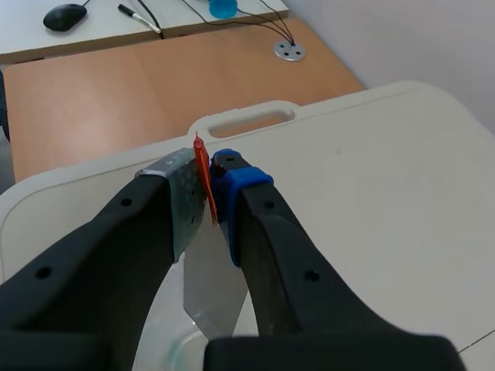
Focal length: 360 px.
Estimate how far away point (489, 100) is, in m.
0.543
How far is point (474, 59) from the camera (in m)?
0.546
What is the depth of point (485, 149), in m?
0.403
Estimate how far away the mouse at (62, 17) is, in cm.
84.0
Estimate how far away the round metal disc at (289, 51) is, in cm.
84.8
